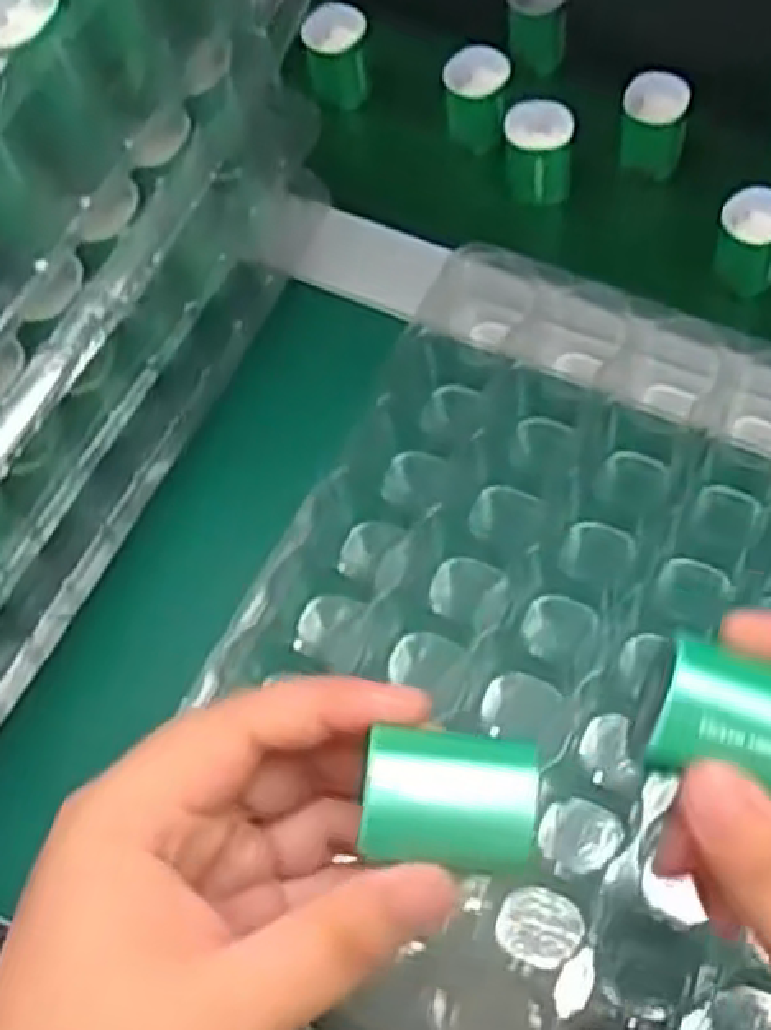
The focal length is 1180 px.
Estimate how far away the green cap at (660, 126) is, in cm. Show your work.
Edges: (663, 70), (644, 178)
Real size ≈ 5.0 cm
Size in the image = √((663 - 644)² + (178 - 70)²) = 110 px
Depth = focal length × real size / size in the image = 1180 × 5.0 / 110 = 53.6 cm
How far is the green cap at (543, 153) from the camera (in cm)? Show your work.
Edges: (540, 98), (540, 207)
Real size ≈ 5.0 cm
Size in the image = 207 - 98 = 109 px
Depth = focal length × real size / size in the image = 1180 × 5.0 / 109 = 54.1 cm
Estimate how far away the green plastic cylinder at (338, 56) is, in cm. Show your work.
Edges: (334, 1), (336, 110)
Real size ≈ 5.2 cm
Size in the image = √((336 - 334)² + (110 - 1)²) = 109 px
Depth = focal length × real size / size in the image = 1180 × 5.2 / 109 = 56.3 cm
